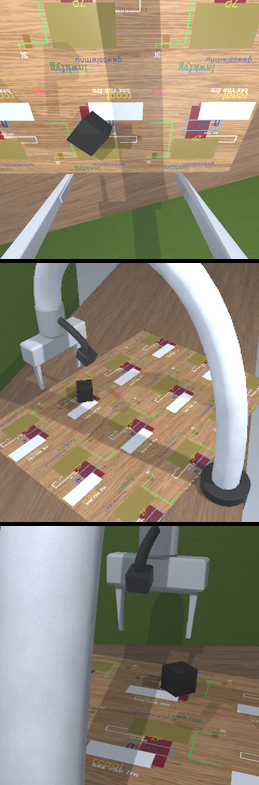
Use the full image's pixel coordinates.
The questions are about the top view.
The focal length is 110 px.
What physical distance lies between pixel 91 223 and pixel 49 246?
23.1cm

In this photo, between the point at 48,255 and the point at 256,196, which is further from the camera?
the point at 48,255

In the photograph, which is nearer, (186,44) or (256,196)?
(186,44)

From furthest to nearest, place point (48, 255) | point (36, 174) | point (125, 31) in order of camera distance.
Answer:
point (48, 255)
point (36, 174)
point (125, 31)

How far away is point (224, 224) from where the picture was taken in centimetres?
39.1

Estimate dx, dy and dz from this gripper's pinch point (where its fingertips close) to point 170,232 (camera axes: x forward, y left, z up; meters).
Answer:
(0.321, -0.159, -0.348)

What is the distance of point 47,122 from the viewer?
16.7 centimetres

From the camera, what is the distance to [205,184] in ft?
0.72

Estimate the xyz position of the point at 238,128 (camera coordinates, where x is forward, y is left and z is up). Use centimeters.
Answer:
(17.4, -16.8, 0.2)

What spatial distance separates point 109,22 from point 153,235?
2.073 feet

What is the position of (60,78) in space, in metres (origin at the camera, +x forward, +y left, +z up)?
(0.145, 0.088, 0.066)

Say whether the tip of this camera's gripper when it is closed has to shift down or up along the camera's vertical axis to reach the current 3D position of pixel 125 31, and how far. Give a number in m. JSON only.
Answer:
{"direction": "up", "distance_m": 0.155}

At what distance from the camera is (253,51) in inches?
5.32

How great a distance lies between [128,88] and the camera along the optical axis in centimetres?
15.0

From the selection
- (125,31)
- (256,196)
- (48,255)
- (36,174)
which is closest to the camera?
(125,31)

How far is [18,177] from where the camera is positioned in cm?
21.1

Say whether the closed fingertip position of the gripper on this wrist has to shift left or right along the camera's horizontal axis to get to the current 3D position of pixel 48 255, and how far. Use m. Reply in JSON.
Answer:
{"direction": "left", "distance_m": 0.378}

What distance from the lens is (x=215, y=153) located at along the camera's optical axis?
192 mm

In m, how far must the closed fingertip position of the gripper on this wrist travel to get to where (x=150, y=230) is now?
0.51

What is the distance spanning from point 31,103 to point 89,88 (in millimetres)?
85

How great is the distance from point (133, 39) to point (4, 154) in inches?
10.45

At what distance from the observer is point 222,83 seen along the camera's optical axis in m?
0.15

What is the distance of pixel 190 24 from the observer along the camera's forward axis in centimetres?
12.4

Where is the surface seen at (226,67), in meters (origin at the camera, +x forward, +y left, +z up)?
(0.141, -0.122, 0.077)

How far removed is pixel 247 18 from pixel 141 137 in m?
0.18

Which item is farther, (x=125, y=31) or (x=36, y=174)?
(x=36, y=174)

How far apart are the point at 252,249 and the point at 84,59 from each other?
627 millimetres
